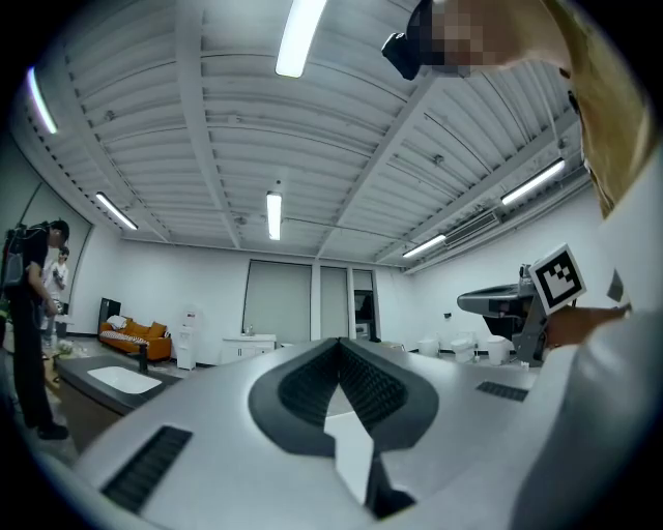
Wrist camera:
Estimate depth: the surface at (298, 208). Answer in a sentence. From the look of it, the surface at (298, 208) is 2.44 m from the camera.
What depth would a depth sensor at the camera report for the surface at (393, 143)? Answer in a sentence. The surface at (393, 143) has a depth from the camera of 1.26 m.
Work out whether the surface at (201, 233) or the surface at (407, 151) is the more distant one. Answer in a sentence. Of the pair the surface at (201, 233) and the surface at (407, 151), the one farther out is the surface at (201, 233).
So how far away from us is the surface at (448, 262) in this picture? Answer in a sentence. The surface at (448, 262) sits 3.68 m from the camera.
